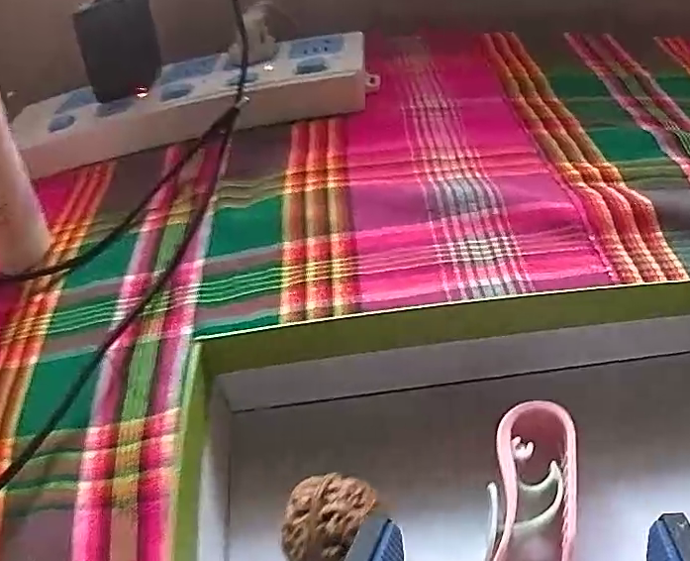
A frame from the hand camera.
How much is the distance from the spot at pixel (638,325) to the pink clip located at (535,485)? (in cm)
6.5 cm
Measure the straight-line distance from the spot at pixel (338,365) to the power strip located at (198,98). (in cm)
22.2 cm
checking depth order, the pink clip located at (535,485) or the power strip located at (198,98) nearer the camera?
The pink clip
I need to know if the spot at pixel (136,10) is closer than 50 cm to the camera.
Yep
